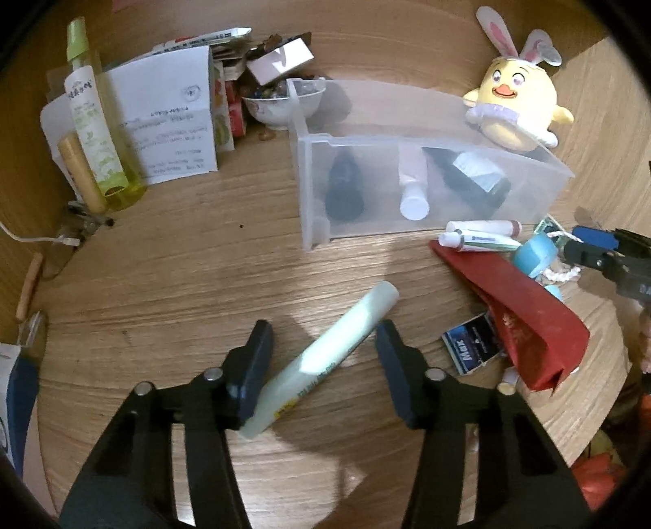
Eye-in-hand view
Comparing the spot at (449,272) and the spot at (151,223), the smaller distance from the camera belongs to the spot at (449,272).
Comparing the spot at (487,354) and the spot at (213,103), the smaller distance from the camera belongs to the spot at (487,354).
Comparing the spot at (356,159) and the spot at (485,244), the smaller distance from the camera belongs to the spot at (356,159).
Seen from the camera, the spot at (514,312) lies at a depth of 9.6 centimeters.
As the crow flies, the spot at (487,354) to the spot at (449,272) is 6.3 centimeters.
The distance of the spot at (485,244) from the spot at (514,312) is about 6.8 centimeters.
A string stretched from the spot at (213,103) to the spot at (356,159) would measure 18.0 centimeters.
